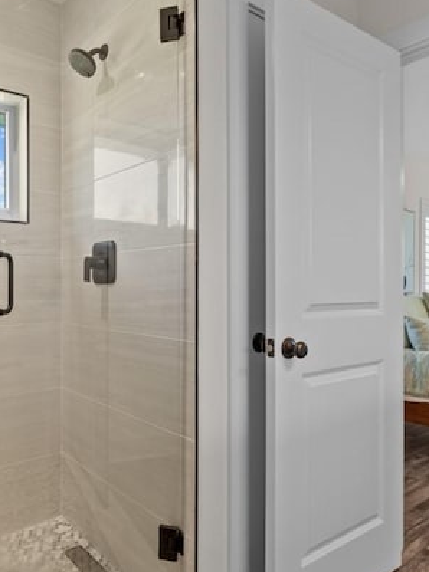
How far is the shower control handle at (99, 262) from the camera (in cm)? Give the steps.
Endpoints: (100, 241), (100, 284)
Actual size ≈ 16.5 cm
Size in pixels = 284 - 241 = 43 px
Focal length ≈ 460 px
Distance = focal length * actual size / size in pixels = 460 * 16.5 / 43 = 176.5 cm
